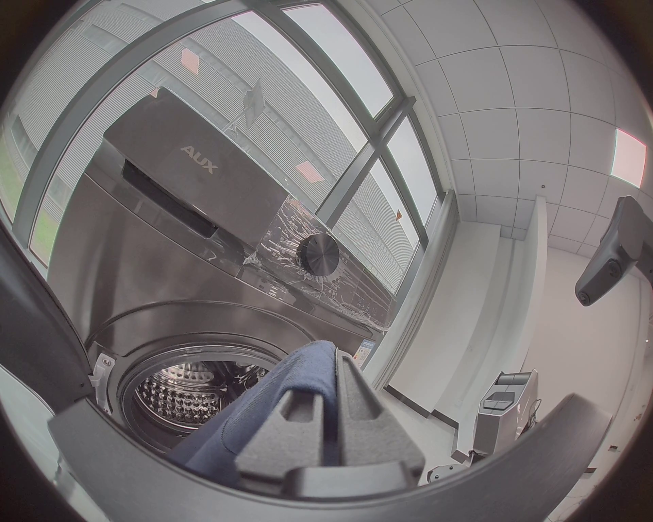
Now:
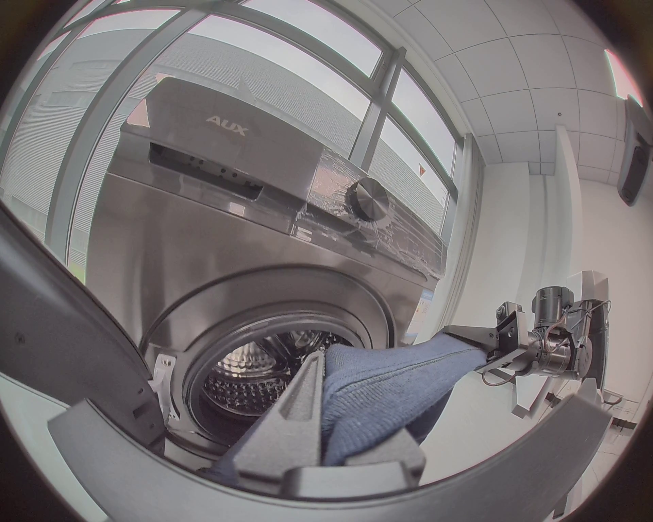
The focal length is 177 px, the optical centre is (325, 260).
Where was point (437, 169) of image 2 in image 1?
[413, 217]
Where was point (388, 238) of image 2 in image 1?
[332, 291]
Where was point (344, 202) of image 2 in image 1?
[294, 254]
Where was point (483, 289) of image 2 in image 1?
[436, 335]
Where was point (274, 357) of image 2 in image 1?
[213, 371]
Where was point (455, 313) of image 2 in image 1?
[406, 354]
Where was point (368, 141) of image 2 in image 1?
[356, 175]
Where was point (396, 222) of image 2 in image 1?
[345, 277]
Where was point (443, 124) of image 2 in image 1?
[430, 177]
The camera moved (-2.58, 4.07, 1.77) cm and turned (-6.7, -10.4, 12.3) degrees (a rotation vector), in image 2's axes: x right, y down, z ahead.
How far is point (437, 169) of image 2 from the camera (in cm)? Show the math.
Match in image 1: (413, 217)
Lens distortion: too large to triangulate
Depth by eye ~ 154.2 cm
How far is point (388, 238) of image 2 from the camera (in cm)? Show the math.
Match in image 1: (332, 291)
Lens distortion: small
Without the rotation = (332, 291) rotated by (6.7, 10.4, -12.3) degrees = (369, 265)
Disparity in y = 265 - 238 = 27 px
Pixels from centre = 265 - 260 = 5 px
Depth = (focal length * move down - pixels from centre * move ahead) / disparity = (177 * 4.07 - 5 * 1.77) / 27 = (720.39 - 8.85) / 27 = 711.54 / 27 = 26.4 cm
